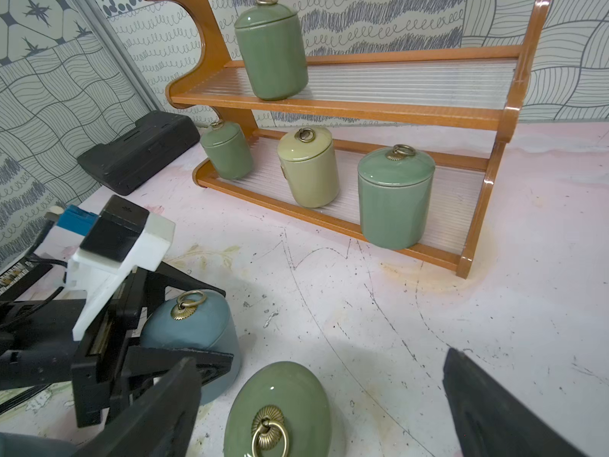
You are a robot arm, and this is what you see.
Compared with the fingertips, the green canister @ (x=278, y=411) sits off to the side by 2.8 centimetres left.
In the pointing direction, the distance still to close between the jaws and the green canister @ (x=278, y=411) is 3.6 centimetres.
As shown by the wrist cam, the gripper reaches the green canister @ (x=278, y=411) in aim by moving down.
